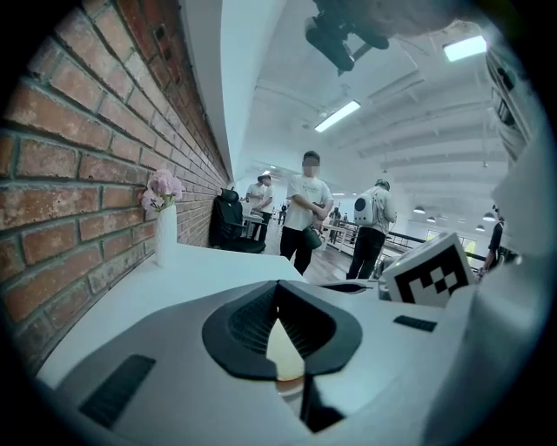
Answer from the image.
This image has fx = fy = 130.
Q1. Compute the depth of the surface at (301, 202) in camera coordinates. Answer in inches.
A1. The surface at (301, 202) sits about 48.6 inches away.

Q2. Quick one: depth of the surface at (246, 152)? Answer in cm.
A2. Roughly 301.8 centimeters.

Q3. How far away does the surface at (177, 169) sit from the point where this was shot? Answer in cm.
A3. Somewhere near 48.1 centimeters.

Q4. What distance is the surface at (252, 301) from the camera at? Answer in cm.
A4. The surface at (252, 301) sits about 7.3 centimeters away.

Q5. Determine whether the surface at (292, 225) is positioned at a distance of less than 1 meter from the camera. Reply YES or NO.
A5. NO.

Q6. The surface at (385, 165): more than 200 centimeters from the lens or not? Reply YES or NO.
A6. YES.

